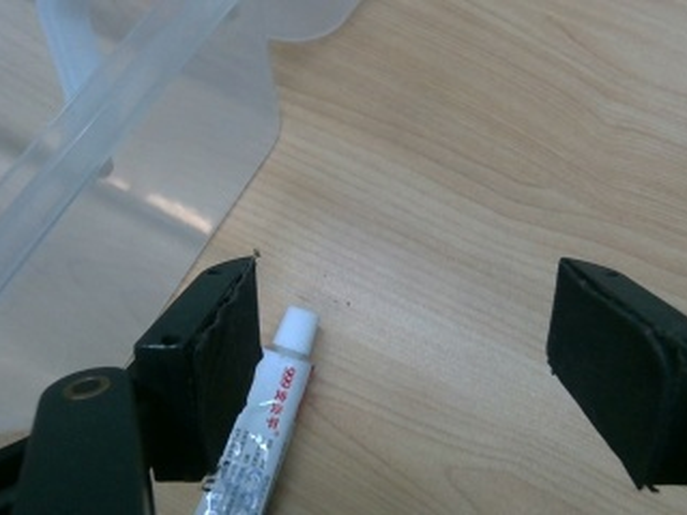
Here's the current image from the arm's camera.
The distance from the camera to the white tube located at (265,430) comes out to 0.165 m.
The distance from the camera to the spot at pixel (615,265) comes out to 0.200 m.
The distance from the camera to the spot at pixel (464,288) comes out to 0.197 m.
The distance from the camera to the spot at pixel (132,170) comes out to 0.214 m.
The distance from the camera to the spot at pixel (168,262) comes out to 0.201 m.
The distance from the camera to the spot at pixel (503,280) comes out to 0.198 m.
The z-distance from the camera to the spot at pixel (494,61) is 0.233 m.
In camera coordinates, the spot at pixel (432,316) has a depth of 0.194 m.
